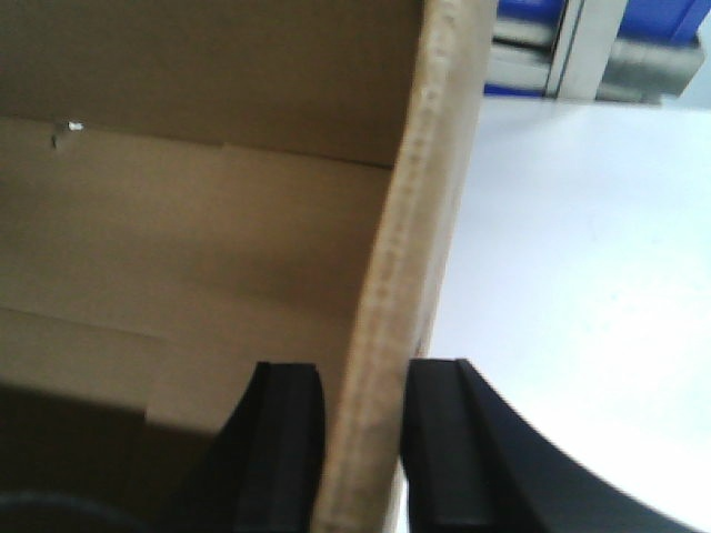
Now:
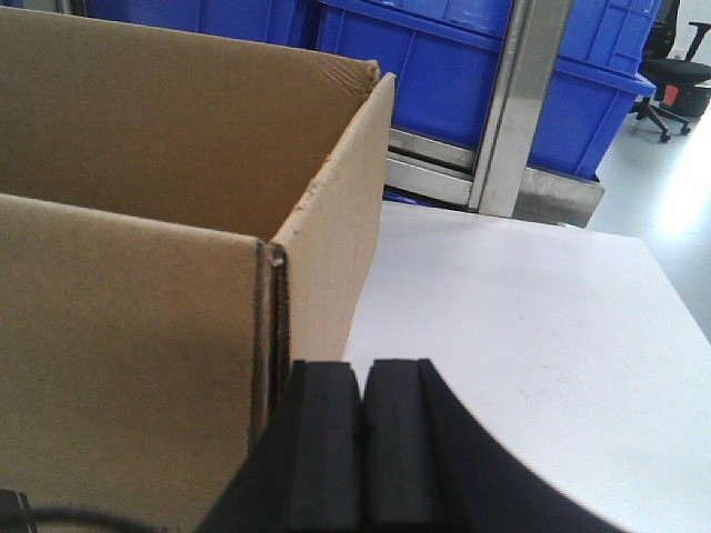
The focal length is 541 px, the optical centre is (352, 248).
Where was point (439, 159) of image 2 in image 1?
[513, 39]
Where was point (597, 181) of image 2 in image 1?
[696, 46]
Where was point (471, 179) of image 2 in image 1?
[550, 61]
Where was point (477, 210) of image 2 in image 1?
[555, 95]
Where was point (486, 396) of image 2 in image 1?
[556, 338]
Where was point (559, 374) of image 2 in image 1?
[631, 307]
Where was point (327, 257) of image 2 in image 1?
hidden
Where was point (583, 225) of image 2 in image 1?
[678, 96]
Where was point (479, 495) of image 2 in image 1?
on the gripper
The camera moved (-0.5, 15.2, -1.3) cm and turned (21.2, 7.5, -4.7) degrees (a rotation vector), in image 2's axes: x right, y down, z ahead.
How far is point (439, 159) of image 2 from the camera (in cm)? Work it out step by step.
Same point in image 1: (513, 39)
Lens distortion: small
Corrected for the turn = (513, 39) rotated by (-21.2, -7.5, 4.7) degrees = (437, 261)
Parallax in y = 261 - 159 = 102 px
Pixels from centre = 261 - 248 = 13 px
Depth = (focal length * move down - pixels from centre * move ahead) / parallax = (541 * 15.2 - 13 * (-1.3)) / 102 = (8223.2 - (-16.9)) / 102 = 8240.1 / 102 = 80.8 cm
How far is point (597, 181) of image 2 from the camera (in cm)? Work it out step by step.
Same point in image 1: (696, 46)
Lens distortion: small
Corrected for the turn = (696, 46) rotated by (-21.2, -7.5, 4.7) degrees = (594, 283)
Parallax in y = 283 - 181 = 102 px
Pixels from centre = 283 - 248 = 35 px
Depth = (focal length * move down - pixels from centre * move ahead) / parallax = (541 * 15.2 - 35 * (-1.3)) / 102 = (8223.2 - (-45.5)) / 102 = 8268.7 / 102 = 81.1 cm
